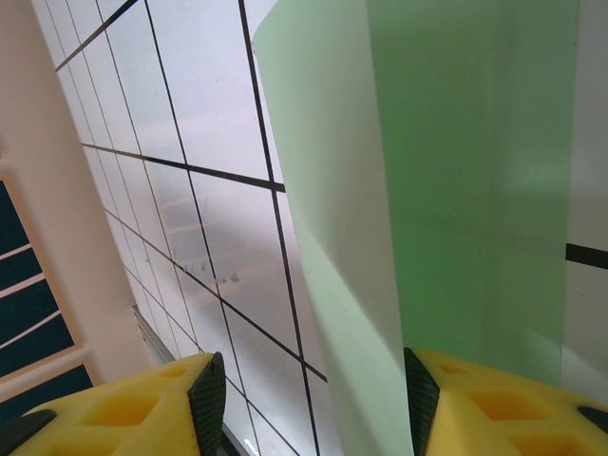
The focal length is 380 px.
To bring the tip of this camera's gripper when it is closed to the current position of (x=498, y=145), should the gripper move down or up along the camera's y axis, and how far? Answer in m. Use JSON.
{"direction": "up", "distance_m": 0.054}

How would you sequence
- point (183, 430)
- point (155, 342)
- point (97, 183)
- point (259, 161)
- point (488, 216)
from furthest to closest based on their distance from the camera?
point (155, 342)
point (97, 183)
point (259, 161)
point (488, 216)
point (183, 430)

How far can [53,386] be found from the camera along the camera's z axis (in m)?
0.67

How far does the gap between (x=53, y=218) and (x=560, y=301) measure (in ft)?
2.27

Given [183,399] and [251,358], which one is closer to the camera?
[183,399]

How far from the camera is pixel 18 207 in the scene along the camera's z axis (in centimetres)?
57.2

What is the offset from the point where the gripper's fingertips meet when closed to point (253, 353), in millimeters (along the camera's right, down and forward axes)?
(-38, 52, 174)

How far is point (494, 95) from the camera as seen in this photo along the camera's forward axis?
8.2cm

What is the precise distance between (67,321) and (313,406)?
0.61 meters

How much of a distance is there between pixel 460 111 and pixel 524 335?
5.9 centimetres

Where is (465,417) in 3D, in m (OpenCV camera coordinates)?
(0.026, 0.030, 0.061)

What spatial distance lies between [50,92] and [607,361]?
0.69m

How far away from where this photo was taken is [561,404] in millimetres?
63

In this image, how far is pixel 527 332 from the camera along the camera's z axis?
0.312ft

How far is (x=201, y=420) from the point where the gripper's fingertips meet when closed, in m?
0.03

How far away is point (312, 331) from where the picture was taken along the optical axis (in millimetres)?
186

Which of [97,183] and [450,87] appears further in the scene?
[97,183]

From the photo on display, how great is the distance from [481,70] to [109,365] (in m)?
0.81

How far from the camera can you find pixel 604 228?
7.5cm

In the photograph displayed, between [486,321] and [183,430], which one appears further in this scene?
[486,321]

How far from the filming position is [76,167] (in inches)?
23.63

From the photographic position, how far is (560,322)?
88 mm

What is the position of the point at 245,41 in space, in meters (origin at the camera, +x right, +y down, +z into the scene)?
(-0.023, -0.076, 0.148)

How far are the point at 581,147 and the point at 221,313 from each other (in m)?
0.26

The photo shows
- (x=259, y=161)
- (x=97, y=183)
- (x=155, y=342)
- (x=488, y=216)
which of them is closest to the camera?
(x=488, y=216)

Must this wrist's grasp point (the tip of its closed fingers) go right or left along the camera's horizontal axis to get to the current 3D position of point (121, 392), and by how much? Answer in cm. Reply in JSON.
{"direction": "left", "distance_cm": 3.7}

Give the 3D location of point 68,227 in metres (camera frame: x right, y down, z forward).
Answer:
(-0.389, -0.008, 0.616)
